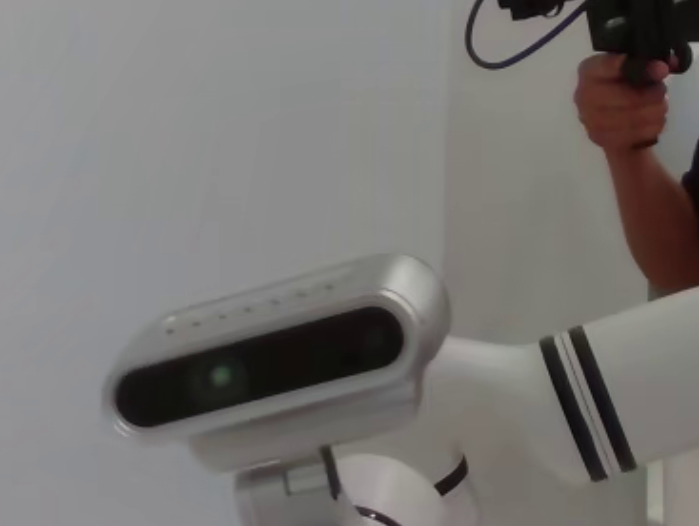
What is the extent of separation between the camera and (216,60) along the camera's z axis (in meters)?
0.847

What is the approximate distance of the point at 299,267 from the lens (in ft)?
2.721

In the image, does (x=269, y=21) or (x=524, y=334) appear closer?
(x=269, y=21)

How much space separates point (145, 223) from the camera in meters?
0.829

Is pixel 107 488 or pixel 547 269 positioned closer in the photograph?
pixel 107 488

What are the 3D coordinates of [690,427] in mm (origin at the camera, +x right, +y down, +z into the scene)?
(150, 72, 518)

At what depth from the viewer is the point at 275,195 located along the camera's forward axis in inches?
32.91

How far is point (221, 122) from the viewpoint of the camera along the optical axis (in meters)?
0.841

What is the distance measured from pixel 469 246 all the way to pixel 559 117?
24.0 centimetres

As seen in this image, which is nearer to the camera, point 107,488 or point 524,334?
point 107,488

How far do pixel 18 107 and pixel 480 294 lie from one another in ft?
3.213

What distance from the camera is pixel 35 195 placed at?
82.7 centimetres

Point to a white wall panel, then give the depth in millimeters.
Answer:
[172, 52], 846 millimeters

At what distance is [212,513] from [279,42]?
34.1cm

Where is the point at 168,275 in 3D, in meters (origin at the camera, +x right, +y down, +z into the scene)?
(-0.129, 0.009, 0.825)

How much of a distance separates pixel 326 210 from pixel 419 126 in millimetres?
93

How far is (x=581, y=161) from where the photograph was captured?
1731mm

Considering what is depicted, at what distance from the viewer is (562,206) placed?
67.71 inches
